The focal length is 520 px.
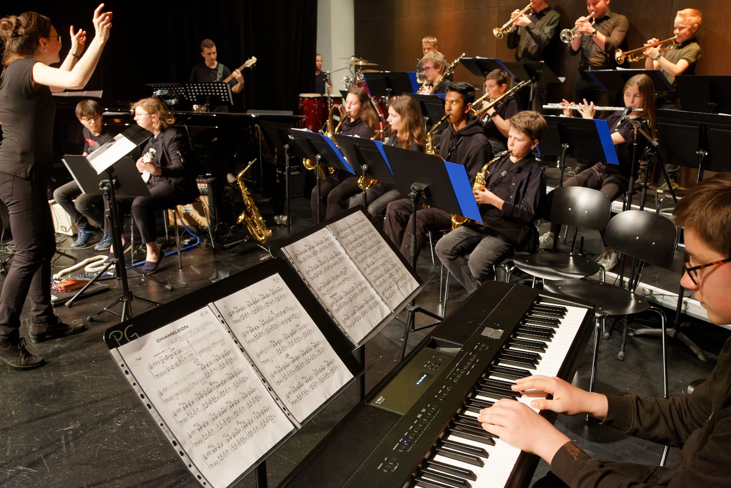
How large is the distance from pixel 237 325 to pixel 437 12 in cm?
803

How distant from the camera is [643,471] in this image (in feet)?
4.29

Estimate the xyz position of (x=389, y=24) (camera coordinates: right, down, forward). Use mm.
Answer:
(426, -3875, 9034)

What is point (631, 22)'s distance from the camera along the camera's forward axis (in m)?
5.76

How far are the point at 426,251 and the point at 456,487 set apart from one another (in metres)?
3.88

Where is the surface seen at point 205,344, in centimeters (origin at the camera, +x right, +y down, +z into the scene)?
(-33, 21, 110)

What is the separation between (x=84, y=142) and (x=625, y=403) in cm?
594

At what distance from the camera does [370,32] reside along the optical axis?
9502 mm

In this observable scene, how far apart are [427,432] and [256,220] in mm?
4289

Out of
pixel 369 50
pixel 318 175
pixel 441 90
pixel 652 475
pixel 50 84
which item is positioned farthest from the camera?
pixel 369 50

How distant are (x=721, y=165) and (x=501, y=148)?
4.82ft

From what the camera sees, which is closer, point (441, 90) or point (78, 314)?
point (78, 314)

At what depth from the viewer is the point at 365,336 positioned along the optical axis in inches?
58.6

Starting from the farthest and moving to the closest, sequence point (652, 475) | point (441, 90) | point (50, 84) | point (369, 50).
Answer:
point (369, 50) → point (441, 90) → point (50, 84) → point (652, 475)

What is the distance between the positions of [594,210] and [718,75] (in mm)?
2682

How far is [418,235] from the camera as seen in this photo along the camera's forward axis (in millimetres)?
3958

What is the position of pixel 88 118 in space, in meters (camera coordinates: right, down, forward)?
(-2.53, -1.14, 4.78)

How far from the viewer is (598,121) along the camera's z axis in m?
3.65

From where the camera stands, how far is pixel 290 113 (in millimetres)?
5381

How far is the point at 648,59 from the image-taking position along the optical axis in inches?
212

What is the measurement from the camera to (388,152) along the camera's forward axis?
323 centimetres

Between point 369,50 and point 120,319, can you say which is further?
point 369,50
